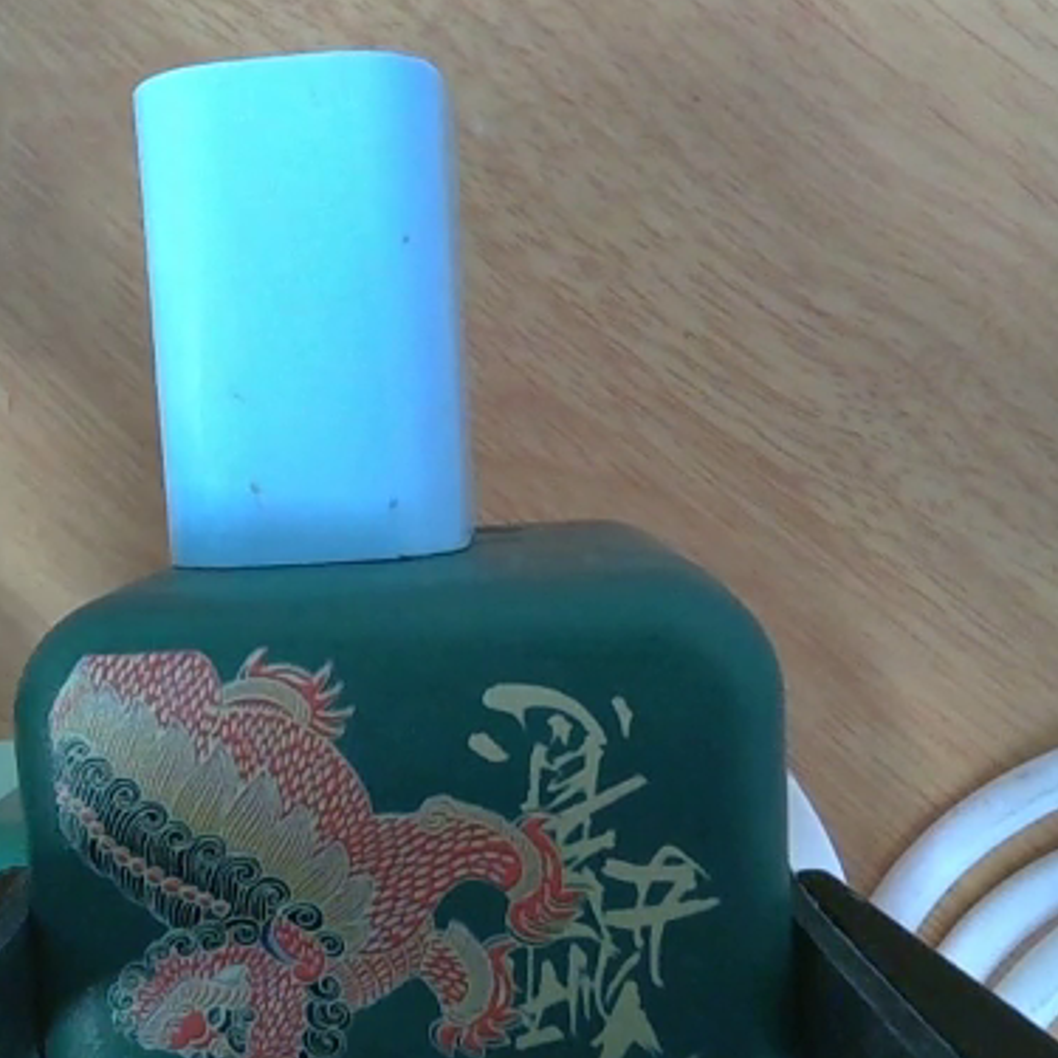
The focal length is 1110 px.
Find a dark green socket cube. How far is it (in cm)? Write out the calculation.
Position in the image: (410, 878)
Endpoints: (34, 880), (784, 870)
Size in the image = sqrt((784 - 34)^2 + (880 - 870)^2) = 750 px
Physical size: about 5.4 cm
Depth = focal length * physical size / size in the image = 1110 * 5.4 / 750 = 8.0 cm
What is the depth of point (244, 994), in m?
0.078
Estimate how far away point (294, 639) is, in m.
0.077
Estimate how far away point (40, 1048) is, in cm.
8.7
